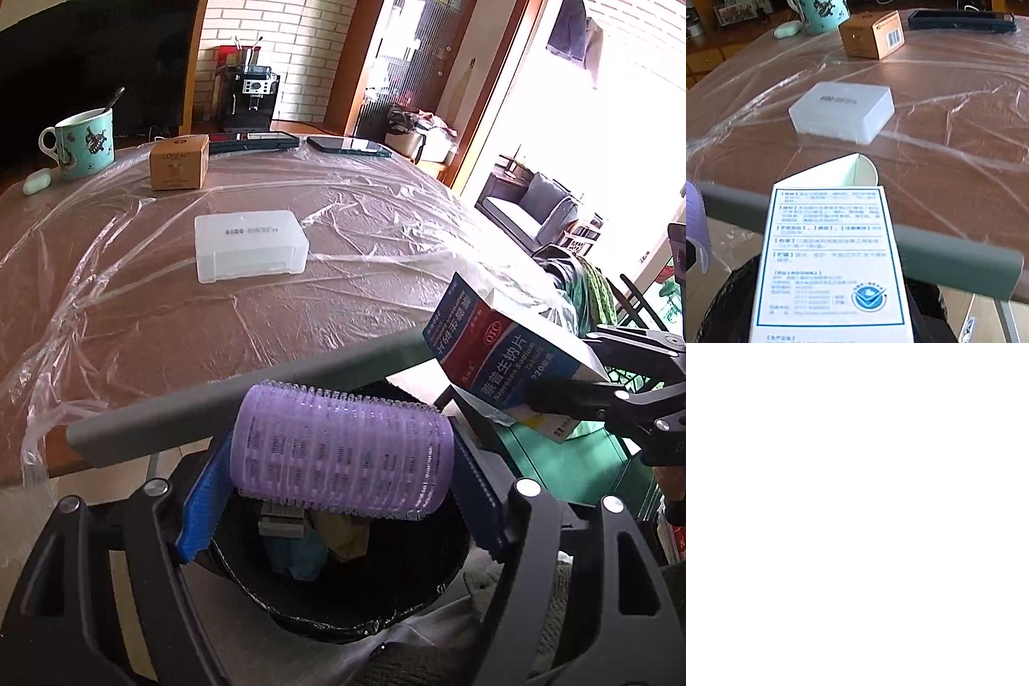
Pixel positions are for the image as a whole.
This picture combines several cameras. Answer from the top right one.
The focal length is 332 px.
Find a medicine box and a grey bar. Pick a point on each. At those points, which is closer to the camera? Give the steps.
Medicine box: at (830, 278), depth ≈ 9.9 cm
Grey bar: at (956, 263), depth ≈ 16.6 cm
Comparison: 9.9 < 16.6
Answer: medicine box
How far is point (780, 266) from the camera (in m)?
0.102
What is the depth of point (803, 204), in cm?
12.3
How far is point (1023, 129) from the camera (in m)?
0.229
